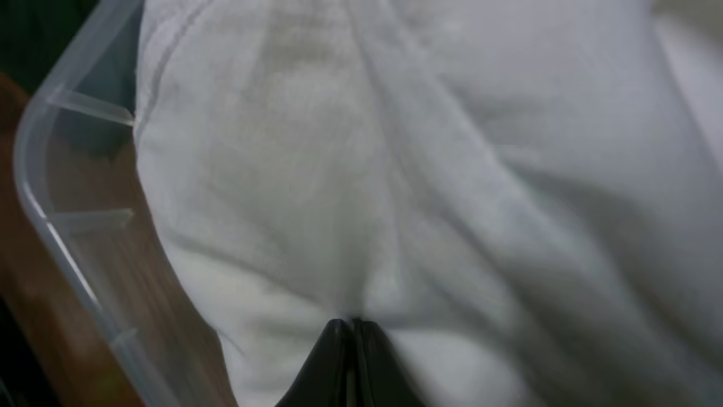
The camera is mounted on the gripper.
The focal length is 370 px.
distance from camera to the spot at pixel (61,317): 29.1cm
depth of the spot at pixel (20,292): 30.4cm
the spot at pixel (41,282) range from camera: 29.8cm
